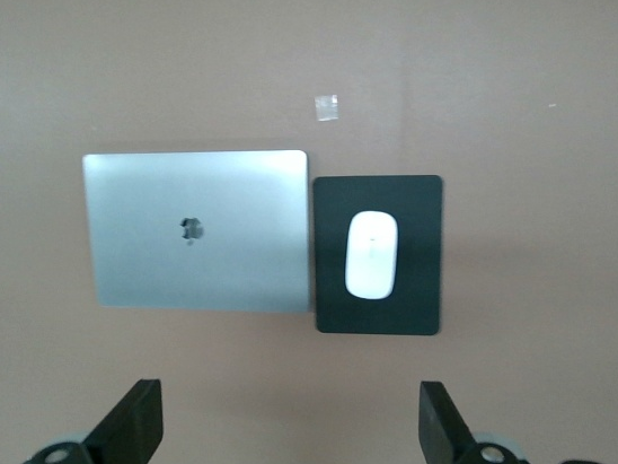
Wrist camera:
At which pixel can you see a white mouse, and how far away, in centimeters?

column 372, row 254, 55.4 centimeters

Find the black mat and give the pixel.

column 417, row 204

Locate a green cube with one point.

There isn't a green cube in this view.

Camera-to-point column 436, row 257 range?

54.5 centimeters.

